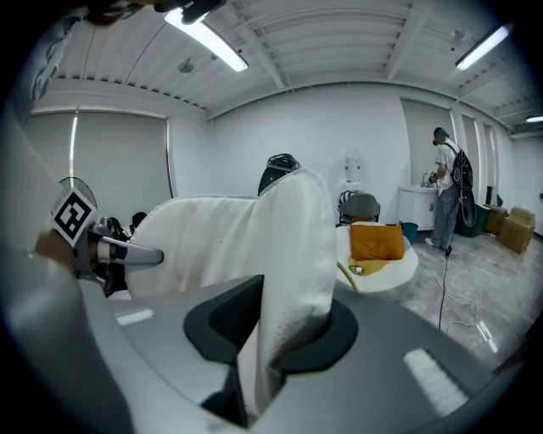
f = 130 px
please estimate depth for the cushion at <230, 230>
(Unit: meters) Format: JSON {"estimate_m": 0.18}
I need to know which is nearer the camera, point <317, 140> or point <237, 150>. Format: JSON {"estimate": "point <317, 140>"}
Is distance camera to point <187, 146> smaller than 1 m? Format: JSON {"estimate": false}
What's the camera depth reading for point <290, 100>? (Unit: meters) Format: JSON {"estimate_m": 1.92}
Which one is more in the foreground, point <329, 130> or point <212, 139>? Format: JSON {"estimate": "point <329, 130>"}
